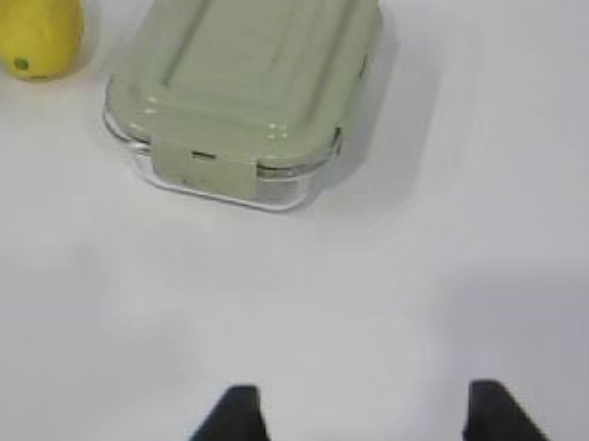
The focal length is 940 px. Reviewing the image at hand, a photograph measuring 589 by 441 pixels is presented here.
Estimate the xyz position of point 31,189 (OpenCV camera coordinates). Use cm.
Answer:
(-12.0, -1.4, 44.5)

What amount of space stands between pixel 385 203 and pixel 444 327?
0.236ft

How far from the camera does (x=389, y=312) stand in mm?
405

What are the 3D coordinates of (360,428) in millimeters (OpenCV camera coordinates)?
(26, 84, 372)

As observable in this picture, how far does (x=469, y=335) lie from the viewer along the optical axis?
399 millimetres

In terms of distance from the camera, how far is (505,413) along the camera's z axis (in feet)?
0.35

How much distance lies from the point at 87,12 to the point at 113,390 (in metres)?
0.23

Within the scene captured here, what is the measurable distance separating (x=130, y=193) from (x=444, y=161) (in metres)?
0.15

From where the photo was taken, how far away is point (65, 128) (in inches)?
18.44

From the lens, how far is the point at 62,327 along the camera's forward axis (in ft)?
1.32

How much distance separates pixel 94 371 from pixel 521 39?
0.29m

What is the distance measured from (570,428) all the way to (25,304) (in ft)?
0.77

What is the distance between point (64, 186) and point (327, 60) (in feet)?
0.45

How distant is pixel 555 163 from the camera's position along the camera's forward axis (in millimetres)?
458

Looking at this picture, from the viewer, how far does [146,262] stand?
0.42 m

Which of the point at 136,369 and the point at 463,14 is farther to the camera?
the point at 463,14

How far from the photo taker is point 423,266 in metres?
0.42

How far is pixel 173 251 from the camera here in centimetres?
42.5

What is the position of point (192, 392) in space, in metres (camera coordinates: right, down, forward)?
(-0.041, 0.070, 0.383)
